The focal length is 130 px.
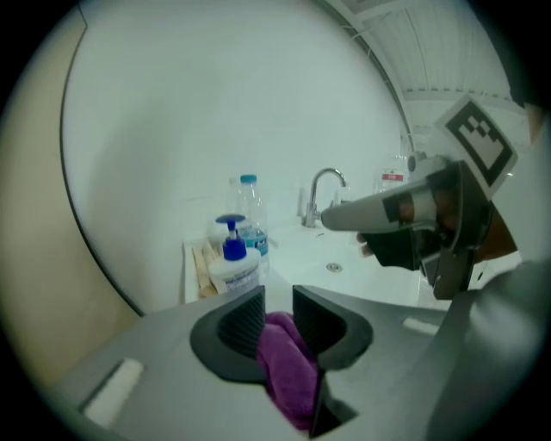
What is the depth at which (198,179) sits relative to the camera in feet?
1.154

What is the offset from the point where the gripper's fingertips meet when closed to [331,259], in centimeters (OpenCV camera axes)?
(24.6, 13.0, 45.5)

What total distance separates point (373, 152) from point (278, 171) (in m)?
1.128

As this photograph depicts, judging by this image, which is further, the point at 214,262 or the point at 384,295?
the point at 384,295

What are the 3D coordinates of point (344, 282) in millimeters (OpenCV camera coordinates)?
(255, 234, 425)

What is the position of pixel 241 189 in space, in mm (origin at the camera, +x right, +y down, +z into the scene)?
(-68, -59, 243)

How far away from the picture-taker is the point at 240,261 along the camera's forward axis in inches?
6.24

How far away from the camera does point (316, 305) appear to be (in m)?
0.072

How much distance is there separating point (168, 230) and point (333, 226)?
1.446 feet

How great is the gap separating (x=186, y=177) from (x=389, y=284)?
31.49 inches

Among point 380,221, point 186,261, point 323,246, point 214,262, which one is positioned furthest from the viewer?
point 323,246

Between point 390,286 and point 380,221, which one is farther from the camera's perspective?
point 390,286

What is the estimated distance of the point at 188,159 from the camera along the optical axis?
321 millimetres

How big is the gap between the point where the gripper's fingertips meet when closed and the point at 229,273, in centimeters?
7.5

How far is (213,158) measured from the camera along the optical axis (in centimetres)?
36.0

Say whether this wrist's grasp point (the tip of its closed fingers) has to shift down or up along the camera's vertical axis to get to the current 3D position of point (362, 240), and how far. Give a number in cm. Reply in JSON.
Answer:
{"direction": "up", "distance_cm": 2.9}

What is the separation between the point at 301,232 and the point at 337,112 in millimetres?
747

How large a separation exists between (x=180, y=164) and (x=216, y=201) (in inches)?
6.33

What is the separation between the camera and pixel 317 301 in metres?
0.074

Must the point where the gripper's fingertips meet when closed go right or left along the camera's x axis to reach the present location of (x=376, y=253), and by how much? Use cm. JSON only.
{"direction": "right", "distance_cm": 10.5}

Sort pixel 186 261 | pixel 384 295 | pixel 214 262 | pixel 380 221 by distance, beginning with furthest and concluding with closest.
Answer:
1. pixel 384 295
2. pixel 186 261
3. pixel 214 262
4. pixel 380 221

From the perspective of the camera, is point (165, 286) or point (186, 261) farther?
point (165, 286)

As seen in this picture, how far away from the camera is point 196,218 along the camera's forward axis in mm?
373

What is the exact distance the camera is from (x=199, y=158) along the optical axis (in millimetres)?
337

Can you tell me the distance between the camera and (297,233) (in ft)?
1.698

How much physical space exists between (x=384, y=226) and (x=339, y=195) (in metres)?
0.770

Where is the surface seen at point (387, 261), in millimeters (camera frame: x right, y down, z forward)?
(124, 46, 115)
